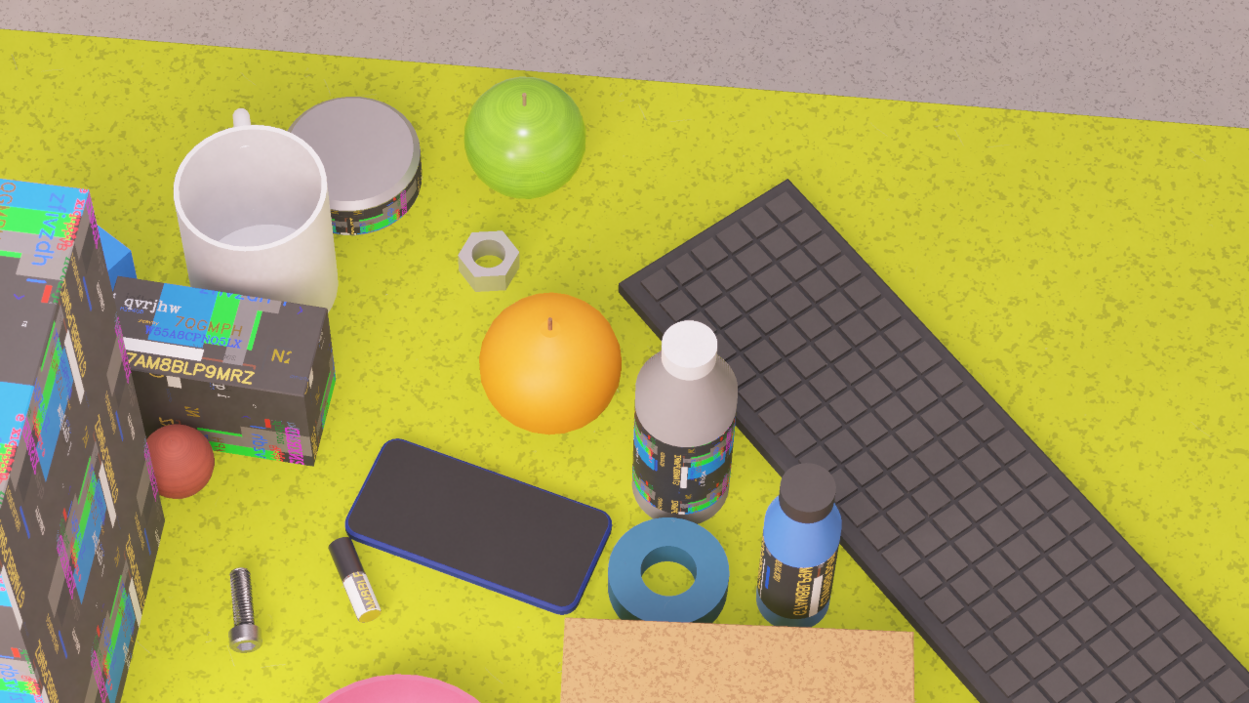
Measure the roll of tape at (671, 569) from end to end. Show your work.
Actual size ≈ 6.8 cm
Edge pixels: (608, 567), (728, 572)
Apparent size = √((728 - 608)² + (572 - 567)²) = 120 px
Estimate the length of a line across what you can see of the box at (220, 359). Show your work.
Actual size ≈ 8.9 cm
Edge pixels: (208, 440), (230, 293)
Apparent size = √((230 - 208)² + (440 - 293)²) = 149 px
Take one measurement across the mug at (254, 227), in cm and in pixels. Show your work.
Actual size ≈ 11.7 cm
Edge pixels: (241, 108), (262, 297)
Apparent size = √((262 - 241)² + (297 - 108)²) = 190 px
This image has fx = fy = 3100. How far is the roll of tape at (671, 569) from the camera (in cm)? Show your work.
Depth = focal length · actual size / apparent size = 3100 · 6.8 / 120 = 175.7 cm
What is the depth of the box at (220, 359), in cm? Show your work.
Depth = focal length · actual size / apparent size = 3100 · 8.9 / 149 = 185.2 cm
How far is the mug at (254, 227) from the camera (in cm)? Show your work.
Depth = focal length · actual size / apparent size = 3100 · 11.7 / 190 = 190.9 cm
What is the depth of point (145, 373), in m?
1.744
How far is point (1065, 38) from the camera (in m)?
2.987
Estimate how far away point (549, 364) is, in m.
1.759
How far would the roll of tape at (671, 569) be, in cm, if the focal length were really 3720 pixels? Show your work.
Depth = focal length · actual size / apparent size = 3720 · 6.8 / 120 = 210.8 cm
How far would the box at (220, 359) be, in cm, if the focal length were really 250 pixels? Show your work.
Depth = focal length · actual size / apparent size = 250 · 8.9 / 149 = 14.9 cm
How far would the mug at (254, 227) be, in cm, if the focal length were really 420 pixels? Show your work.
Depth = focal length · actual size / apparent size = 420 · 11.7 / 190 = 25.9 cm
